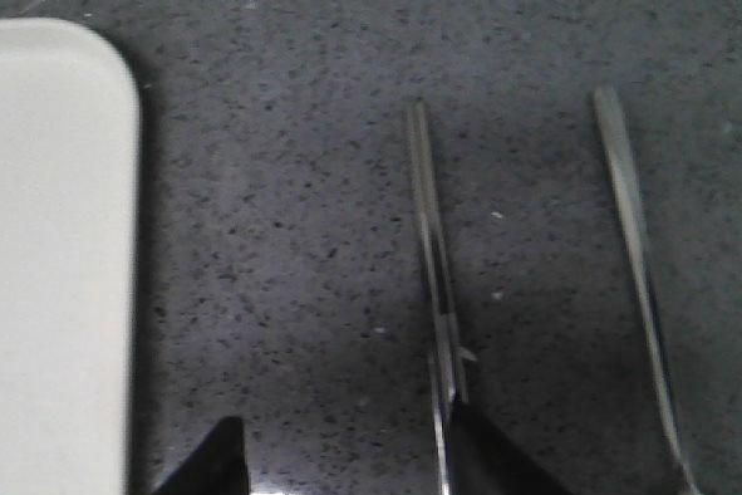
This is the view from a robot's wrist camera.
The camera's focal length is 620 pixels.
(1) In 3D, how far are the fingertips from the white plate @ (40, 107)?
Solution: Approximately 17.4 cm.
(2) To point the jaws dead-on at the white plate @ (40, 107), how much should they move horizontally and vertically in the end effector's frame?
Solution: Left: 10.7 cm; up: 5.3 cm.
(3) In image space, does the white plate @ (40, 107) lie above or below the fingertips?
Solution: Above.
